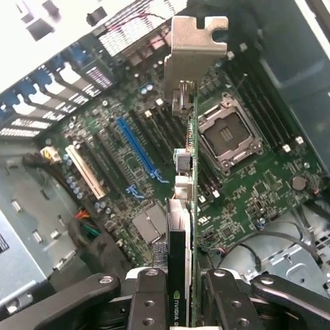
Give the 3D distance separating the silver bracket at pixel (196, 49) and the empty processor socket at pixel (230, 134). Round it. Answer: approx. 28 cm
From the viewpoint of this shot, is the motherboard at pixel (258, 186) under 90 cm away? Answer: yep
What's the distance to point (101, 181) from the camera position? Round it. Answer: approx. 39 cm
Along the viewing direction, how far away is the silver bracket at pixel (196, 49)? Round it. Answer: approx. 11 cm
